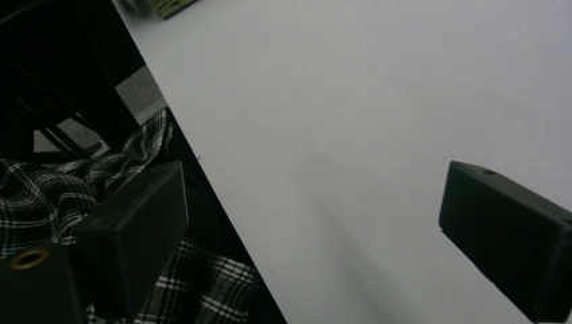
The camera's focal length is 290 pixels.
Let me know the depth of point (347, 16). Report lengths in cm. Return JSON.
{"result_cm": 28.0}
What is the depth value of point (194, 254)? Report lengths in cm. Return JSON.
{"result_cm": 24.3}
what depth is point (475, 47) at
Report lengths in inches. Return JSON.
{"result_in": 8.8}
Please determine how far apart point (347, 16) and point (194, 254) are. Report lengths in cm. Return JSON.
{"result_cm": 25.8}
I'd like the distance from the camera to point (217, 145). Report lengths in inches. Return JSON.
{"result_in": 9.7}
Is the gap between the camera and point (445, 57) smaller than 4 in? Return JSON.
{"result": false}
